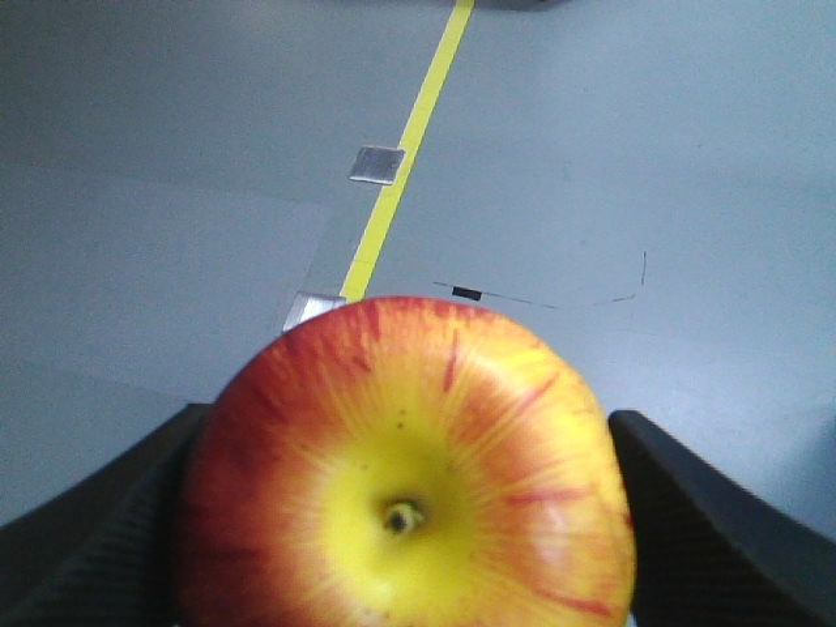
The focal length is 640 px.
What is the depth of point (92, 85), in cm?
192.6
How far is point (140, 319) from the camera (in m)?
1.427
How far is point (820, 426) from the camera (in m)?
1.099
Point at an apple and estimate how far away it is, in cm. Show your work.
Position in the image: (405, 466)
Opposite edges: (188, 461), (615, 461)
Size in the image = 615 - 188 = 427 px
True size ~ 6.5 cm
Depth = focal length * true size / size in the image = 640 * 6.5 / 427 = 9.7 cm
